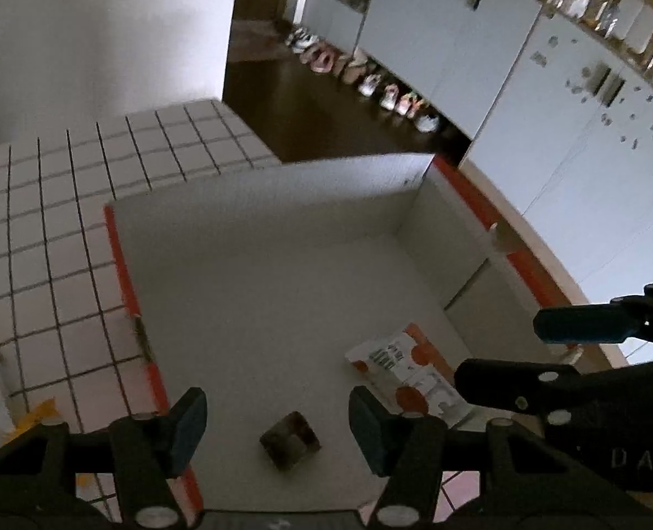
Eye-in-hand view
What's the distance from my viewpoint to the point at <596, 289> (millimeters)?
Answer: 1498 millimeters.
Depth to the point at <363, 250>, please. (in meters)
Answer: 0.398 meters.
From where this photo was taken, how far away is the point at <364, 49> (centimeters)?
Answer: 223.4 centimeters.
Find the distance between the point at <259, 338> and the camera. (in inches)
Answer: 12.3 inches.
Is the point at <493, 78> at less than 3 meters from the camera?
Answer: Yes.
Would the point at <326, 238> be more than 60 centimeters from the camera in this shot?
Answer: No.
